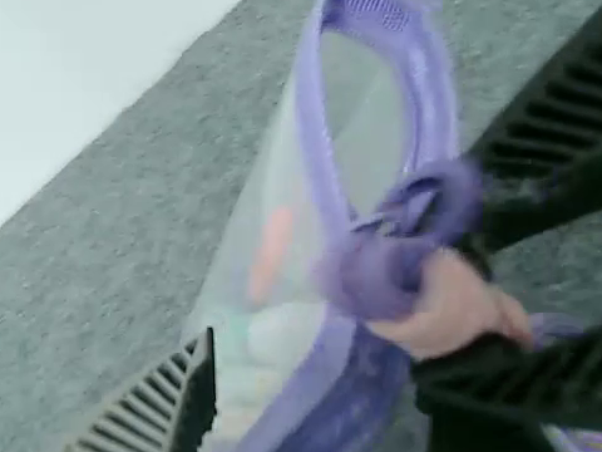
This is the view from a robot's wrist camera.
Point column 156, row 124 is more remote from the camera than point column 202, row 300 by 0.154 meters.
The depth at point column 307, row 14 is 0.510 meters.
Of point column 117, row 236 and point column 58, row 118, the one in front from the camera's view is point column 117, row 236.
Along the camera's viewing axis, point column 202, row 98 is 0.488 meters out.
Measured from the camera, point column 73, row 231 is 0.437 meters away.
The real-world distance between point column 73, row 231 and point column 58, row 118 is approximately 0.111 meters.
